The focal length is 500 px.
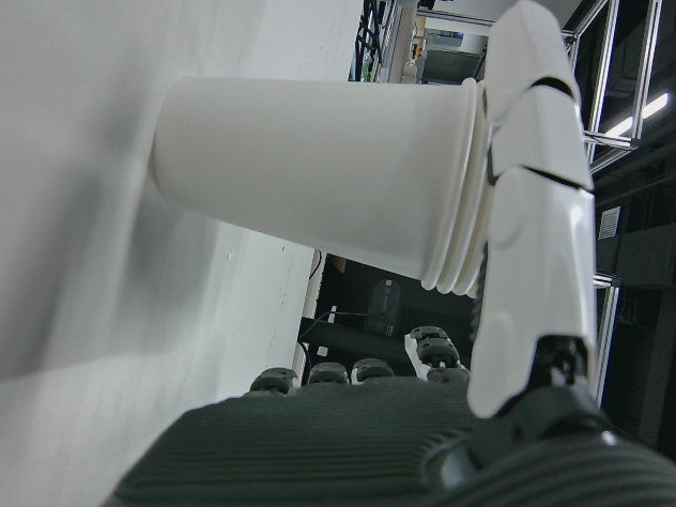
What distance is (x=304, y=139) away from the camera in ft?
0.53

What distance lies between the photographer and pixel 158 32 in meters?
0.17

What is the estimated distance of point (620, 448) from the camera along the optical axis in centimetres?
9.2

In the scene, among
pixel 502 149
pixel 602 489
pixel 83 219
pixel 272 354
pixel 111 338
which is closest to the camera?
pixel 602 489

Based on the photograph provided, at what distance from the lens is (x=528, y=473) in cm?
9.1

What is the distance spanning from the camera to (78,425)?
16.2 cm

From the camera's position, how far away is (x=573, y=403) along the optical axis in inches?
3.61

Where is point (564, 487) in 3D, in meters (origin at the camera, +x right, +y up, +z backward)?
(0.042, -0.043, -0.091)

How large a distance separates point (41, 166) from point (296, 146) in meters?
0.07

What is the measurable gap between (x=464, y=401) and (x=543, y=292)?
0.106 feet

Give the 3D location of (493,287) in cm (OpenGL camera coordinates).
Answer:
(3.1, -0.7, -9.7)

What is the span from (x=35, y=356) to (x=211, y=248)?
0.12 metres

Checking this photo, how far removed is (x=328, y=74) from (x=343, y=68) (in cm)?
8.3

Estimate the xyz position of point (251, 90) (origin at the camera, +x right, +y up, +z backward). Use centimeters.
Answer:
(-3.0, 5.7, -17.4)

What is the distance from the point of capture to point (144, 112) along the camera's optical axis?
0.17 meters

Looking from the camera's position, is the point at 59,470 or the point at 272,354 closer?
the point at 59,470

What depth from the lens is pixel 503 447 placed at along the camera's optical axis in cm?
9.6

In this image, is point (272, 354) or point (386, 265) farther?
point (272, 354)

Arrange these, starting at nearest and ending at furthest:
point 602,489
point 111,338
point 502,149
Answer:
point 602,489
point 502,149
point 111,338

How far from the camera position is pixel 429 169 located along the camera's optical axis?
5.92 inches

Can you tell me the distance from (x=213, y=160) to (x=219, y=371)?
16.5 centimetres

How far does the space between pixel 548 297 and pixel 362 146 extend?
8.3 centimetres

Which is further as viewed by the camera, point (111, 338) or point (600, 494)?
point (111, 338)
